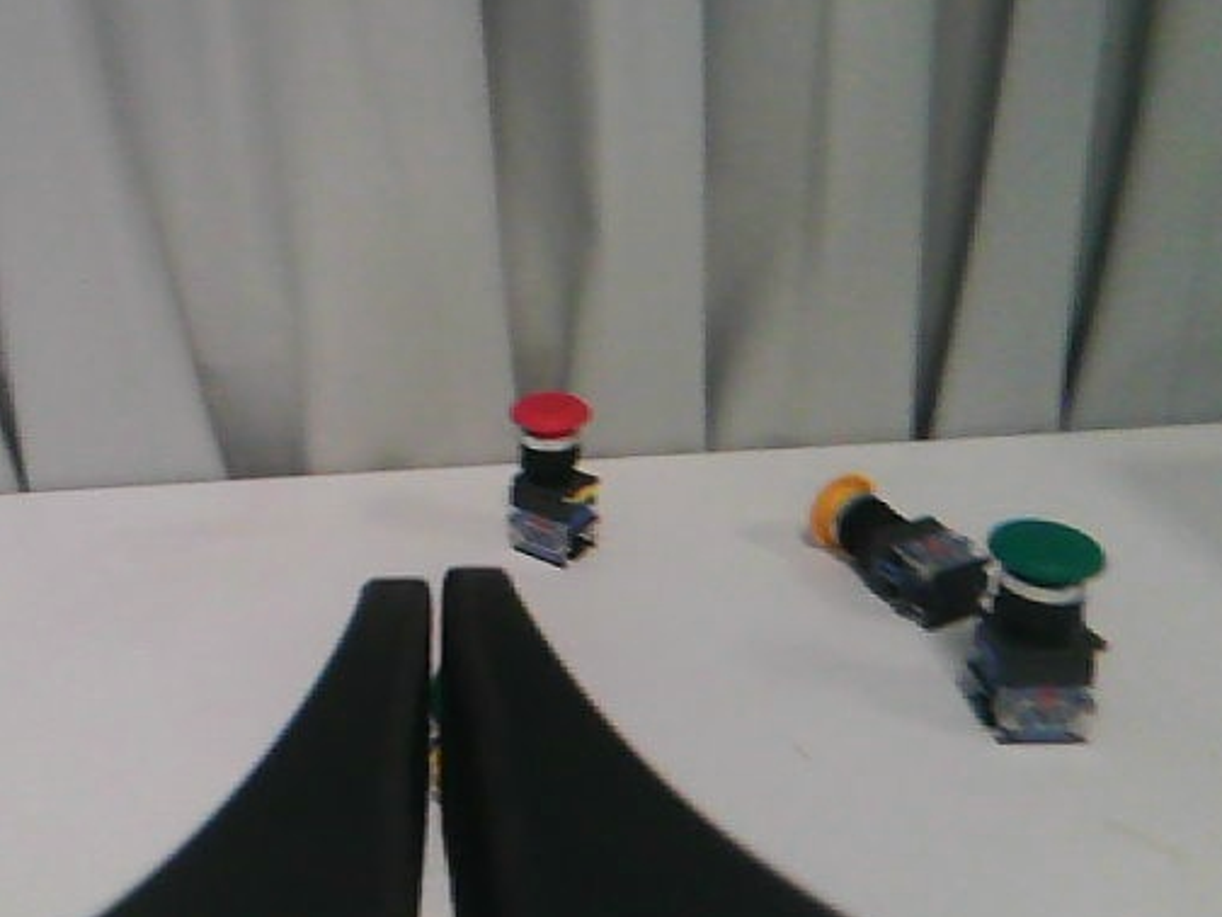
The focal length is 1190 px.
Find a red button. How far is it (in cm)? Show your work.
Location: (546, 413)
Opposite edges: (512, 414), (590, 414)
Size in pixels = 590 - 512 = 78 px
Real size ≈ 3.6 cm
Depth = focal length · real size / size in pixels = 1190 · 3.6 / 78 = 54.9 cm
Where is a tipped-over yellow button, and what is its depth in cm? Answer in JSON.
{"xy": [842, 491], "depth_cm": 56.2}
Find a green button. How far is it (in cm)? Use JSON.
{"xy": [1053, 554], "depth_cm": 42.0}
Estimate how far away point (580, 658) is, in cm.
50.4
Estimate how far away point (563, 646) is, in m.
0.51
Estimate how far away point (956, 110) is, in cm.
62.3
